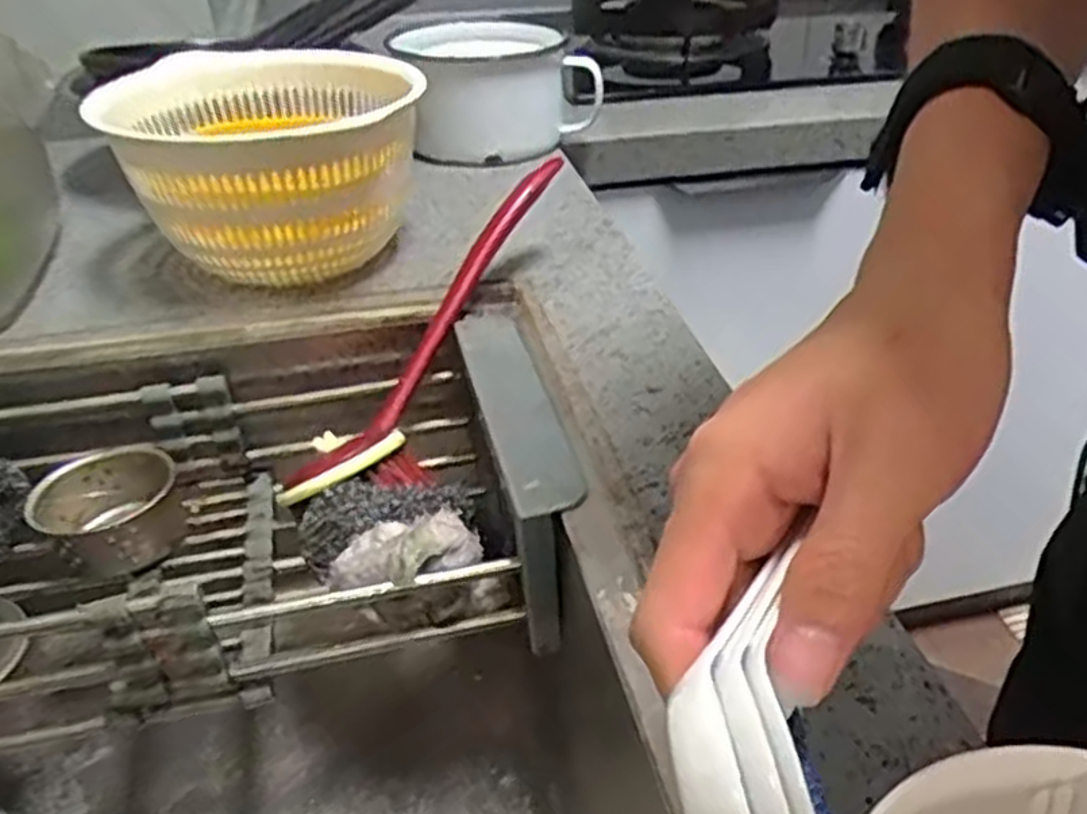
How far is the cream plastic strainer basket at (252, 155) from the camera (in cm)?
57.7
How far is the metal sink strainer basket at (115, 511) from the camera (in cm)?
50.0
